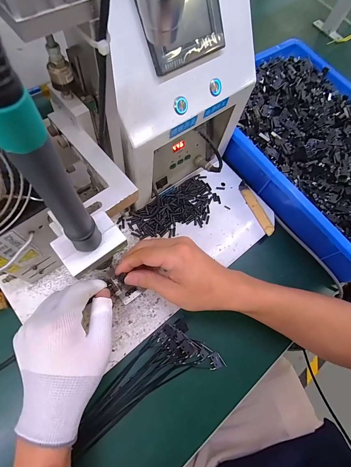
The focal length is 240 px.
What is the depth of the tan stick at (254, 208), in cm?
41.2
